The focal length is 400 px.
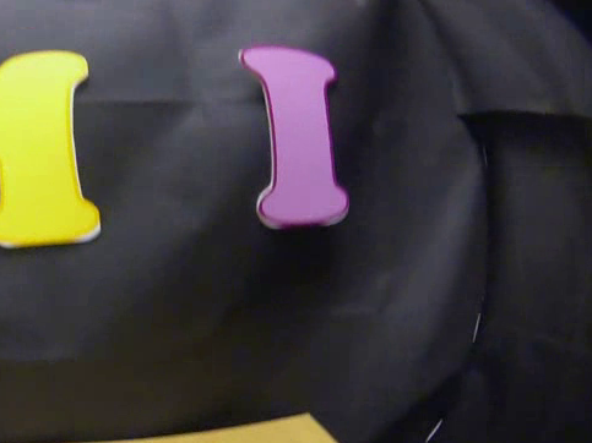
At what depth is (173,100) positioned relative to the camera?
0.47 m

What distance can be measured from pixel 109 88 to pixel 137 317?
33.8 centimetres

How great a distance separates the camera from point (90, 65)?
417 millimetres

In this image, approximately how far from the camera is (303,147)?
55.5 centimetres

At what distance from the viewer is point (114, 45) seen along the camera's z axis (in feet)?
1.43

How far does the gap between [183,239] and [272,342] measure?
0.22 m

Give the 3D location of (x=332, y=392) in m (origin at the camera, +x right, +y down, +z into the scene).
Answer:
(0.085, 0.312, 0.608)

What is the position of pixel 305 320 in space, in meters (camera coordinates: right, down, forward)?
(0.019, 0.161, 0.568)

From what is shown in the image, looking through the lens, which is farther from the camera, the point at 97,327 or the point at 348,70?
the point at 348,70

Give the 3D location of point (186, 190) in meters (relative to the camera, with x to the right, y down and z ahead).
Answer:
(-0.133, -0.045, 0.472)

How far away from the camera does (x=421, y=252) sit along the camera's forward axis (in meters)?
0.66

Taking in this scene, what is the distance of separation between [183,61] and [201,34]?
65 mm

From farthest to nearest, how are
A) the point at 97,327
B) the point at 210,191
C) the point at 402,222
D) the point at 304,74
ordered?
the point at 402,222 → the point at 304,74 → the point at 210,191 → the point at 97,327

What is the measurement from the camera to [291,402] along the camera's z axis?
22.54 inches

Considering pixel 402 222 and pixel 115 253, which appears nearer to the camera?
pixel 115 253

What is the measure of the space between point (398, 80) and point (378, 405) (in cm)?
65.0

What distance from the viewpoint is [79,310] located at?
0.40 metres

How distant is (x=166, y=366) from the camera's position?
461 mm

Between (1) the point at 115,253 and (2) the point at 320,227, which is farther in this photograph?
(2) the point at 320,227

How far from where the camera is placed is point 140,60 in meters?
0.45

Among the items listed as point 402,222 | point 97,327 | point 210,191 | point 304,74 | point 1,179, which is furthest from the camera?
point 402,222

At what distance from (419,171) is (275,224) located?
32.0 centimetres

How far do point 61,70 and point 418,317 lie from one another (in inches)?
26.53
